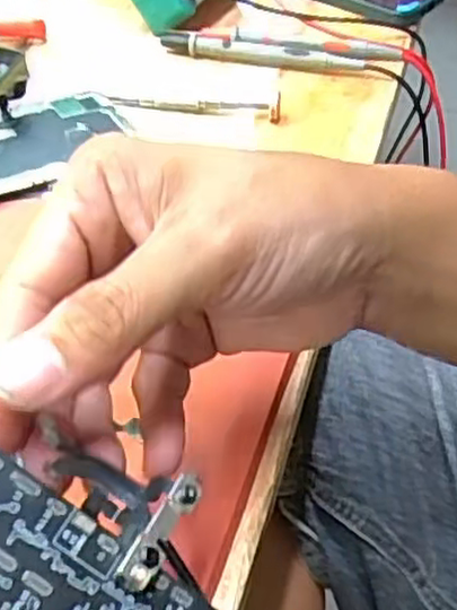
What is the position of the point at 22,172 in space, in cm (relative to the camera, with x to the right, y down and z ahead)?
(-10.4, -6.6, 40.0)

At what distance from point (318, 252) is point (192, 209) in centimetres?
3.6

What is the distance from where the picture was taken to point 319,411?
1.227 ft

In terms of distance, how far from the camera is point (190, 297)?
19.9 cm

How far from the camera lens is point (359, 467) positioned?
0.37m

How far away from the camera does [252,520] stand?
10.63 inches

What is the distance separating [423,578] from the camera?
1.234ft

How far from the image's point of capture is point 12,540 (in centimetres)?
18.7

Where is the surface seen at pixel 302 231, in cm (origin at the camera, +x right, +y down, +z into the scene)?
(2.0, -1.9, 20.9)

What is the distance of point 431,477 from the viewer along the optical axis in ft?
1.23

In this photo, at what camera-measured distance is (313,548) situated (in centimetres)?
37.6

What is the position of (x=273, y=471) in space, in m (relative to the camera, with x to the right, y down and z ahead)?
(0.017, 0.061, 0.283)

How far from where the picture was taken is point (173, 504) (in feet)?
0.69
